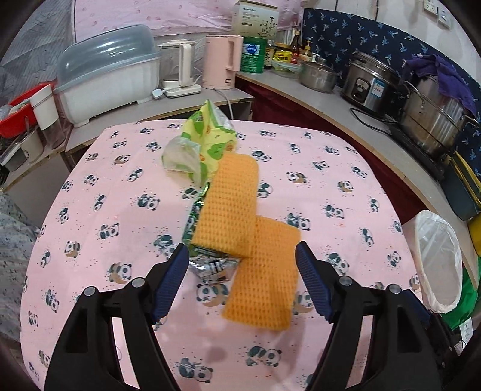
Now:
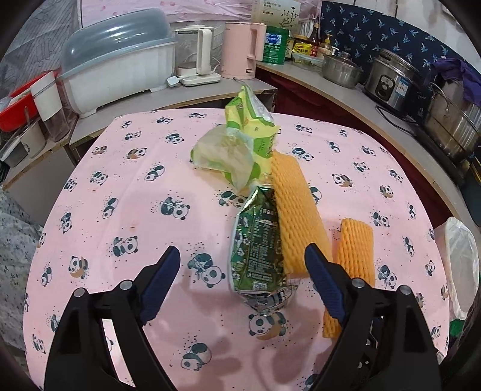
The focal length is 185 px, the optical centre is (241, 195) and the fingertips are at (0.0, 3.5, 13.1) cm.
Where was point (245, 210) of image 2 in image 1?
[197, 201]
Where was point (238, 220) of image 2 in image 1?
[192, 208]
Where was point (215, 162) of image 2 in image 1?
[181, 165]
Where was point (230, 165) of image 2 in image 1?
[189, 167]
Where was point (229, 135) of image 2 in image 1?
[182, 143]
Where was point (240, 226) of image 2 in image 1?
[192, 213]
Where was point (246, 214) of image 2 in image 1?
[198, 204]
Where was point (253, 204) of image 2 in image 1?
[204, 196]
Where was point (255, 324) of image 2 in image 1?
[201, 292]
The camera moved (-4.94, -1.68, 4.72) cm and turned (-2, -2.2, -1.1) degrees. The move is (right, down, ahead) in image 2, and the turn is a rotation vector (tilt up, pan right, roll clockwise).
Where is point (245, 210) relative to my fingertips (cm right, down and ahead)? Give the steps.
Match in image 1: (197, 201)
Lens distortion: small
Without the rotation = (197, 201) rotated by (2, 2.2, 1.1) degrees = (204, 194)
Disparity in x = 204 - 245 = -41 px
Pixels from centre = 204 - 241 = -37 px
Depth = (focal length · move right - pixels from centre · move ahead) / disparity = (185 · (-4.94) - (-37) · 4.72) / (-41) = (-913.9 - (-174.64)) / (-41) = -739.26 / (-41) = 18.0 cm
Right of the camera = (x - centre x) · depth / focal length = (245 - 241) · 18.0 / 185 = 0.4 cm
Down from the camera = (y - centre y) · depth / focal length = (210 - 195) · 18.0 / 185 = 1.5 cm
Offset = (right, down, depth) - fingertips = (0.4, 1.5, 18.0) - (0.0, 3.5, 13.1) = (0.4, -2.0, 4.9) cm
Between the fingers? no
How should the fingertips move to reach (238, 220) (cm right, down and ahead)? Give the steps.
Match in image 1: (192, 208)
Lens distortion: small
Without the rotation = (192, 208) rotated by (2, 2.2, 1.1) degrees = (199, 201)
Disparity in x = 199 - 238 = -39 px
Pixels from centre = 199 - 241 = -42 px
Depth = (focal length · move right - pixels from centre · move ahead) / disparity = (185 · (-4.94) - (-42) · 4.72) / (-39) = (-913.9 - (-198.24)) / (-39) = -715.66 / (-39) = 18.4 cm
Right of the camera = (x - centre x) · depth / focal length = (238 - 241) · 18.4 / 185 = -0.3 cm
Down from the camera = (y - centre y) · depth / focal length = (220 - 195) · 18.4 / 185 = 2.5 cm
Offset = (right, down, depth) - fingertips = (-0.3, 2.5, 18.4) - (0.0, 3.5, 13.1) = (-0.3, -1.0, 5.3) cm
Between the fingers? no
